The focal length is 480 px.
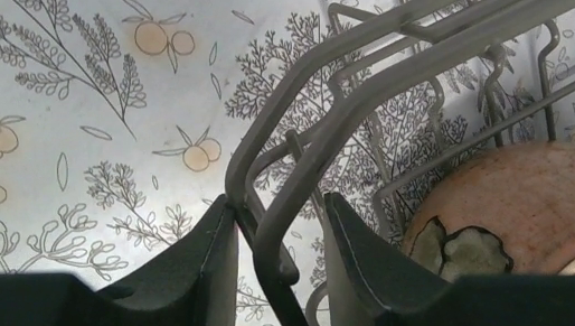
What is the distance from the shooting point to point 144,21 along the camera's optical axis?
0.16m

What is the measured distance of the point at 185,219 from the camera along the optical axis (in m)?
0.19

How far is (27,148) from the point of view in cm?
16.6

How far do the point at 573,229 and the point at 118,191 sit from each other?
0.16m

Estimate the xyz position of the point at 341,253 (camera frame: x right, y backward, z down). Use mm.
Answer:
(11, -95, 18)

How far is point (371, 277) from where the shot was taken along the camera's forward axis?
0.267ft

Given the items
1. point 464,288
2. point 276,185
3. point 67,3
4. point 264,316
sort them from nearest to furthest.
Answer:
1. point 464,288
2. point 67,3
3. point 276,185
4. point 264,316

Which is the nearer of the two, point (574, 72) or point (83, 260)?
point (83, 260)

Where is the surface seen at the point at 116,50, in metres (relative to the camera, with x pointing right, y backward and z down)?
(-0.058, -0.163, -0.038)

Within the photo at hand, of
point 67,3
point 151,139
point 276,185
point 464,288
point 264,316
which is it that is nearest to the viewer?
point 464,288

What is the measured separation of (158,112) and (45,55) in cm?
4.1

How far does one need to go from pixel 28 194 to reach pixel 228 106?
3.05 inches

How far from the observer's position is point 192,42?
0.555 ft

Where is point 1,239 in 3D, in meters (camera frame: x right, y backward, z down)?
(-0.103, -0.175, 0.027)

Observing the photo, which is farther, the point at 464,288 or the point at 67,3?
the point at 67,3

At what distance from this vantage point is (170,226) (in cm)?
19.3

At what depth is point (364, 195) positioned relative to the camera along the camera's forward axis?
0.706ft

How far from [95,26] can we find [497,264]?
0.15 meters

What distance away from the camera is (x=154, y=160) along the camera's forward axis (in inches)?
7.13

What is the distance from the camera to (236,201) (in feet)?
0.45

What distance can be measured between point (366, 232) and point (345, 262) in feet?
0.06

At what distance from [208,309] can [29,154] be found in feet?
0.41

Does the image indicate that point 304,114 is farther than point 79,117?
Yes
